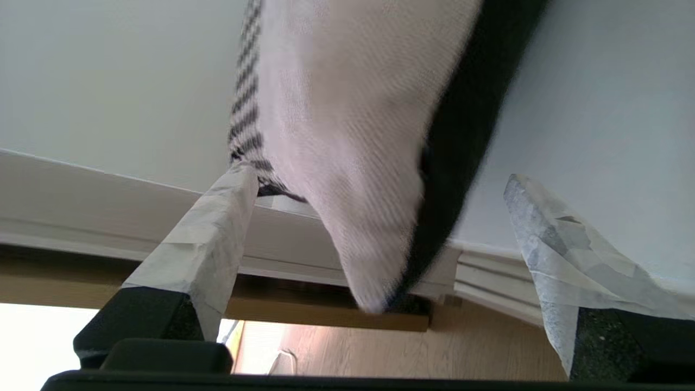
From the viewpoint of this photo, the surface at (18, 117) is 0.446 m away.
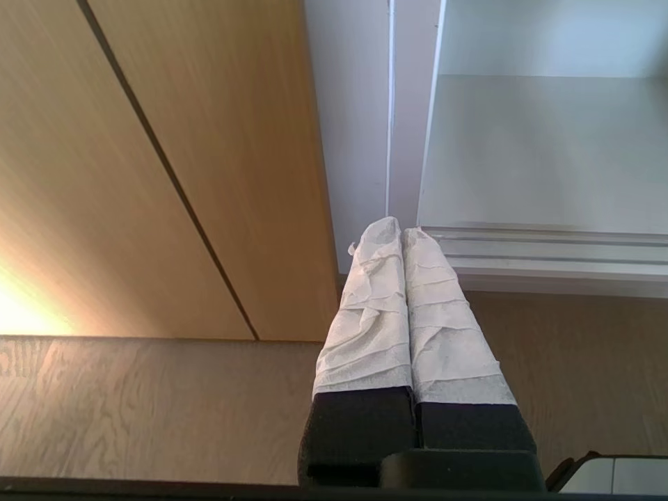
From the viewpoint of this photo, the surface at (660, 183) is 0.917 m away.
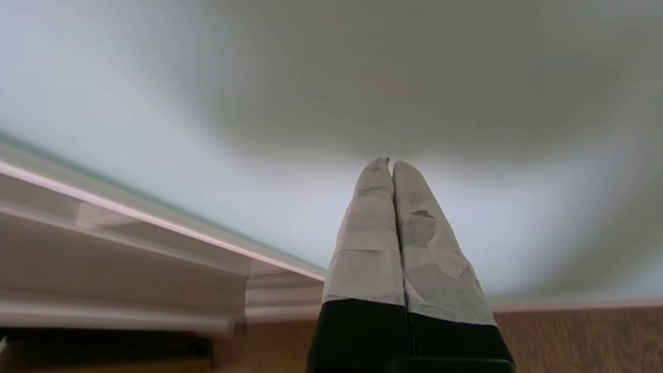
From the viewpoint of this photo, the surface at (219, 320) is 0.834 m away.
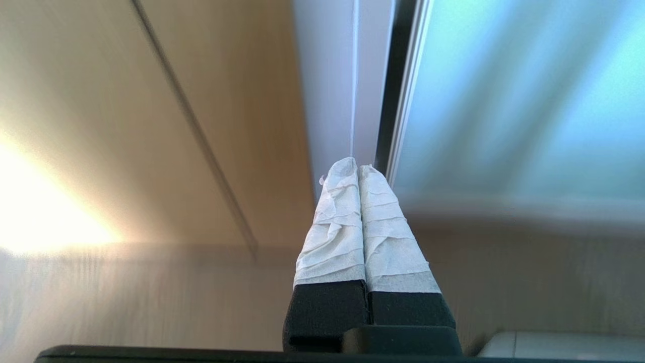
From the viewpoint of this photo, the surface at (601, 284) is 0.790 m away.
